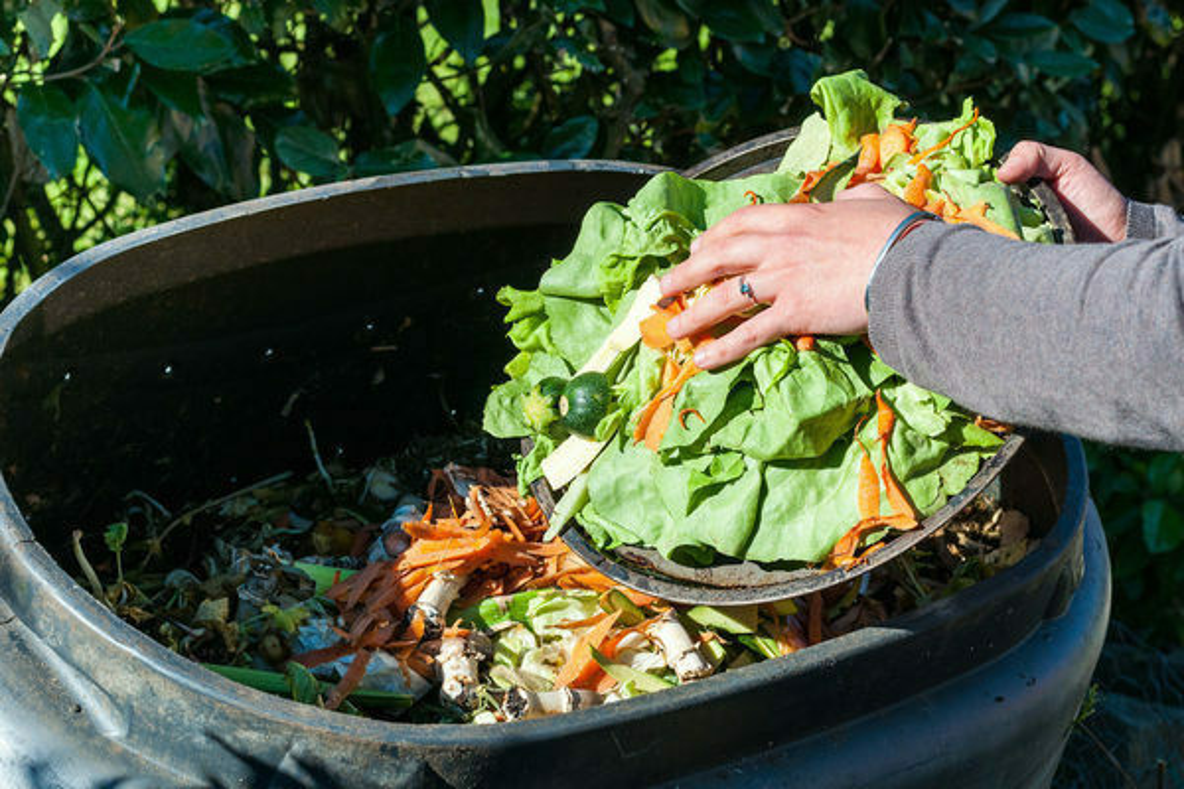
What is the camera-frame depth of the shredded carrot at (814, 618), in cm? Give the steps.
Edges: (815, 593), (815, 644)
Actual size parallel to the image plane ≈ 3.4 cm
Size in pixels = 644 − 593 = 51 px
Focal length ≈ 2580 px
Depth = focal length × actual size / size in pixels = 2580 × 3.4 / 51 = 172.0 cm
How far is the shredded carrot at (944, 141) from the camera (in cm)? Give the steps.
Edges: (913, 161), (979, 112)
Actual size parallel to the image plane ≈ 5.3 cm
Size in pixels = √((979 − 913)² + (161 − 112)²) = 82 px
Depth = focal length × actual size / size in pixels = 2580 × 5.3 / 82 = 166.8 cm
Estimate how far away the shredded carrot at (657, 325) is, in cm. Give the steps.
Edges: (660, 305), (660, 350)
Actual size parallel to the image plane ≈ 2.8 cm
Size in pixels = 350 − 305 = 45 px
Depth = focal length × actual size / size in pixels = 2580 × 2.8 / 45 = 160.5 cm
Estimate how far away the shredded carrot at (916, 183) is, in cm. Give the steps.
Edges: (923, 163), (916, 208)
Actual size parallel to the image plane ≈ 2.9 cm
Size in pixels = √((923 − 916)² + (208 − 163)²) = 46 px
Depth = focal length × actual size / size in pixels = 2580 × 2.9 / 46 = 162.7 cm
